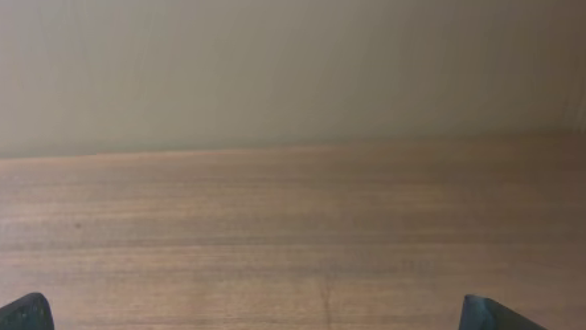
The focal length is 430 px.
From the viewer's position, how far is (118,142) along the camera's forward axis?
624 millimetres

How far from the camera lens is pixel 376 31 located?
0.585 m

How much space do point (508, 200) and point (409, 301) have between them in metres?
0.210

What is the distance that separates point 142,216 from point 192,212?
5.6 cm

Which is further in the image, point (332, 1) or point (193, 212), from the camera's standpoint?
point (332, 1)

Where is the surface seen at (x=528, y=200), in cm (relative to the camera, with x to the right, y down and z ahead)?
(25.7, 3.9, 48.9)

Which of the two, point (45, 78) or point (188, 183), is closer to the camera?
point (188, 183)

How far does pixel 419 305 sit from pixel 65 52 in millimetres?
532

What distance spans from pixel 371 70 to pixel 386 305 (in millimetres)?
357

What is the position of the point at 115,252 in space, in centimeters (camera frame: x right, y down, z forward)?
(-17.4, 8.6, 41.1)

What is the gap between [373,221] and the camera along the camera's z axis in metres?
0.456

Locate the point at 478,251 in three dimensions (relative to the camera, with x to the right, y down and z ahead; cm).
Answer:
(17.0, 7.9, 41.0)

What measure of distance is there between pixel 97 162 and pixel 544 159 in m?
0.604

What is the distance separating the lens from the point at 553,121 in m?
0.667

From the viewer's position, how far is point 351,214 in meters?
0.469

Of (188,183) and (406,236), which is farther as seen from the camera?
(188,183)

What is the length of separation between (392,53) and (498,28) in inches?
5.71

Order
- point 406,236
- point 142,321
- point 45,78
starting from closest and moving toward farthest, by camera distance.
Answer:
1. point 142,321
2. point 406,236
3. point 45,78

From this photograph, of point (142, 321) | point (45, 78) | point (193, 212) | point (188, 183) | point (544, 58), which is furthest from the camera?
point (544, 58)

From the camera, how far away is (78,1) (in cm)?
53.3

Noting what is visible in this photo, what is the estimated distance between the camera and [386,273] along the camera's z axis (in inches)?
15.10

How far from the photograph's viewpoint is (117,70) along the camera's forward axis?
1.892 feet

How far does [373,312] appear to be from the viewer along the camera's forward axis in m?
0.344
